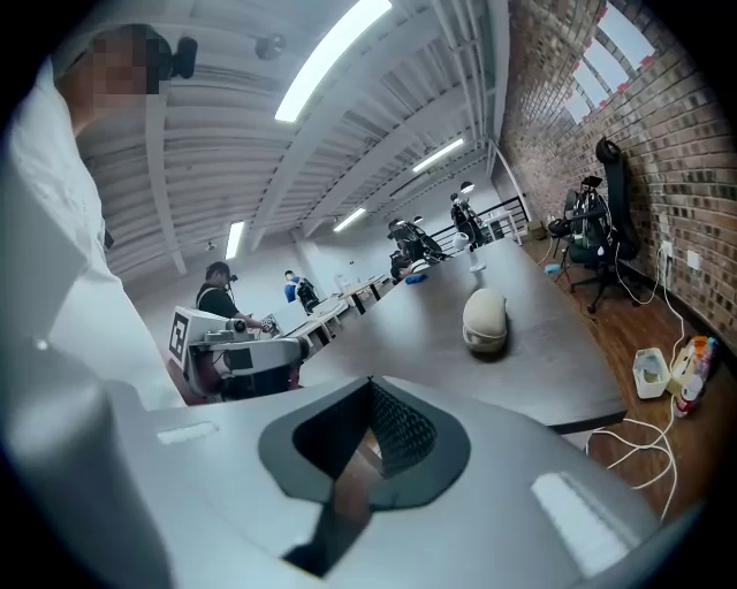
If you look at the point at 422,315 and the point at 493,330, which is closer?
the point at 493,330

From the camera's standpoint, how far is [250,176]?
2.035 meters

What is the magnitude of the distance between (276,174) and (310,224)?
91.05 inches

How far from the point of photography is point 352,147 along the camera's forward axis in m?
2.598

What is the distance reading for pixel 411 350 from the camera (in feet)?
1.302

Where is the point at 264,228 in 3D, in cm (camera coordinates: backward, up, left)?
(-325.3, 135.7, 227.4)

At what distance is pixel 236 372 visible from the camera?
0.490ft

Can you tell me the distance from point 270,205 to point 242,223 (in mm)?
811

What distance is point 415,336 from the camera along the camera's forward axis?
17.71 inches

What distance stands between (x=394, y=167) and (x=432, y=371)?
15.418ft

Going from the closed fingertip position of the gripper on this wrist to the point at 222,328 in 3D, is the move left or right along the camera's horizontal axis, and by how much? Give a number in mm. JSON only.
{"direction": "left", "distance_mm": 205}

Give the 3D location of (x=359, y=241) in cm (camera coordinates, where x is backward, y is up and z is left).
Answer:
(-519.9, 156.1, 34.2)

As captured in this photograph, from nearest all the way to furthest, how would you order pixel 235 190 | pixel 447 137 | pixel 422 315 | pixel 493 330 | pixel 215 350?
pixel 215 350 < pixel 493 330 < pixel 422 315 < pixel 235 190 < pixel 447 137

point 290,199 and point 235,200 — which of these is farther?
point 290,199

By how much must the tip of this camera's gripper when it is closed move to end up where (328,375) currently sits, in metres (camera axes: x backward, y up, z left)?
(-0.356, -0.187, 0.114)

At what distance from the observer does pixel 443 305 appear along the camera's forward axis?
53.9 cm

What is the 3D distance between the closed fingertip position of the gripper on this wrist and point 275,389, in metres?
0.140

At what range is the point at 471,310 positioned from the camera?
311 mm

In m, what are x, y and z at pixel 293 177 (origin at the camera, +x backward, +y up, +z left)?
(-2.207, 1.713, 1.167)

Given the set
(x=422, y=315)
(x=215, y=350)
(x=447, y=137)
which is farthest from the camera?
(x=447, y=137)

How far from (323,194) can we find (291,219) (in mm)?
1039

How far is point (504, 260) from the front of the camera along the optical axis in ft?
1.988

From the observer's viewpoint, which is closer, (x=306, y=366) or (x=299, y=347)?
(x=299, y=347)

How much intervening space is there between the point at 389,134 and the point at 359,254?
3292mm

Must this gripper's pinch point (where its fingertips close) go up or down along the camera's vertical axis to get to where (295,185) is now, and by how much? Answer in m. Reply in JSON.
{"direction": "up", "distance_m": 2.094}

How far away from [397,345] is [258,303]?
13.883 ft

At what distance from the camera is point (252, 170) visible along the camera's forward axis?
1.959 m
